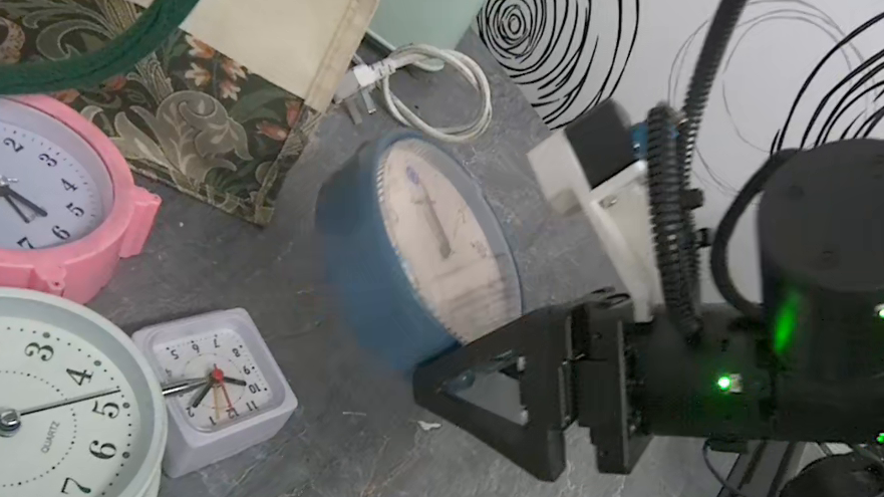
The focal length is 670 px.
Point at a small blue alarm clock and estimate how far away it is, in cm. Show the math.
Location: (388, 254)
Edges: (361, 147), (458, 343)
Size in the image = √((458 - 361)² + (343 - 147)²) = 219 px
Real size ≈ 9.5 cm
Depth = focal length × real size / size in the image = 670 × 9.5 / 219 = 29.1 cm
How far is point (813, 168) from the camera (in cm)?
21.7
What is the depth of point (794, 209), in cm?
21.2
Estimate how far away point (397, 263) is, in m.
0.29
